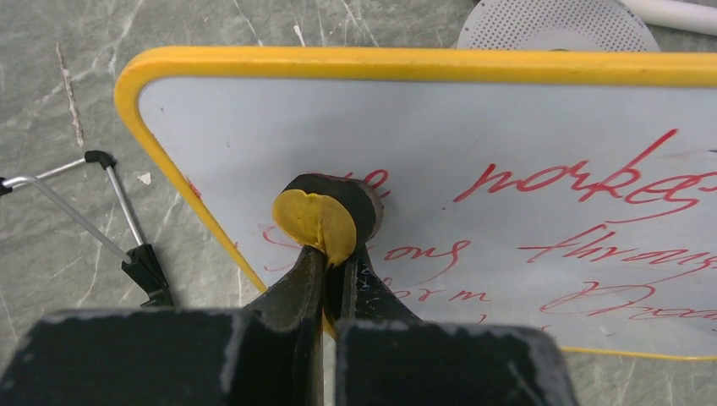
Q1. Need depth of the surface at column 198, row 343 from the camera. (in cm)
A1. Approximately 3cm.

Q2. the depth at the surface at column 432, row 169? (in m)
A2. Close to 0.13m.

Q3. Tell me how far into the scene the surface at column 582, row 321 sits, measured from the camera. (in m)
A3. Somewhere near 0.24m.

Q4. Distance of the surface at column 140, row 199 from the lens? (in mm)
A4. 330mm.

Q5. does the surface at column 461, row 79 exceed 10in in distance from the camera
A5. No.

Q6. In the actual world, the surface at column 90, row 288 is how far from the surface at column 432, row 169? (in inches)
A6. roughly 13in

